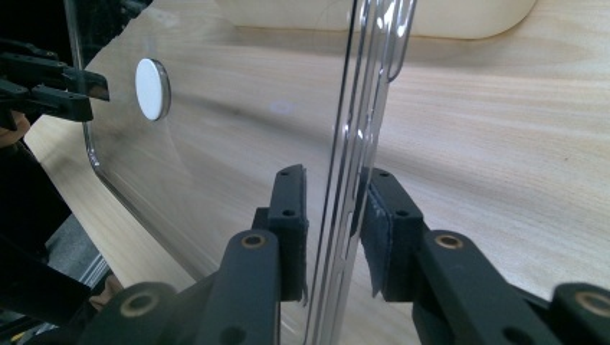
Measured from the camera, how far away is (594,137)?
0.441 ft

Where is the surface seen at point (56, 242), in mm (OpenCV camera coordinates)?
(-1199, 340, 1502)

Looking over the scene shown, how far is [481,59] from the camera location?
0.591 ft

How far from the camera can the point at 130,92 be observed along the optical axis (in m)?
0.300

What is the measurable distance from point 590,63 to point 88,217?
364 millimetres

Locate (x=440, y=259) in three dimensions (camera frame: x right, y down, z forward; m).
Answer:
(0.028, 0.018, 0.064)

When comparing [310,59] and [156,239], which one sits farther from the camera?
[310,59]

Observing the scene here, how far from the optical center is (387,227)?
0.244ft

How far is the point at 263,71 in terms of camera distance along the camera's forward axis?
0.890 ft

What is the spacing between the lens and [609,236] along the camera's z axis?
0.378 feet

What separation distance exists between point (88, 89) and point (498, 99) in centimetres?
32.6

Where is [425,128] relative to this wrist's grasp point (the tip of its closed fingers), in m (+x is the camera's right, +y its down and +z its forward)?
(0.058, -0.031, 0.061)

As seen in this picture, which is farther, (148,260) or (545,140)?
(148,260)

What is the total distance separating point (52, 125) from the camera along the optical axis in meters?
0.441

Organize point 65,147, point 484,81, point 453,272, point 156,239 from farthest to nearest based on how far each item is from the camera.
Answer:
point 65,147 > point 156,239 > point 484,81 > point 453,272

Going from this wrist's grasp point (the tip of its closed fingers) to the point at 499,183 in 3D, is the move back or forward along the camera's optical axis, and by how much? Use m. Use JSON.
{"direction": "forward", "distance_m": 0.029}

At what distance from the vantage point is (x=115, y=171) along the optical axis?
0.303m

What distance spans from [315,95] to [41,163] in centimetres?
37.9

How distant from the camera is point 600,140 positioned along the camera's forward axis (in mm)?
133

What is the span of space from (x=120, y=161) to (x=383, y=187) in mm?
297

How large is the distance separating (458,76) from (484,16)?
0.109ft

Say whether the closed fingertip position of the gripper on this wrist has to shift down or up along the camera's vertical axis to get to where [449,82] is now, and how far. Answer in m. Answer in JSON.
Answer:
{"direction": "up", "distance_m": 0.059}

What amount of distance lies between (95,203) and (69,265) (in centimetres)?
143.8

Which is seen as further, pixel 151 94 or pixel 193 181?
pixel 151 94

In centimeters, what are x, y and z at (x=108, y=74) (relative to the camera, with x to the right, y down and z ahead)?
(-18.5, -9.3, 29.3)

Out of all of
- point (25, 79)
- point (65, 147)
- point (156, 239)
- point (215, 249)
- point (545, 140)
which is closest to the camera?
point (545, 140)

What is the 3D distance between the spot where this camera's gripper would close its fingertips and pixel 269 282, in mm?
59
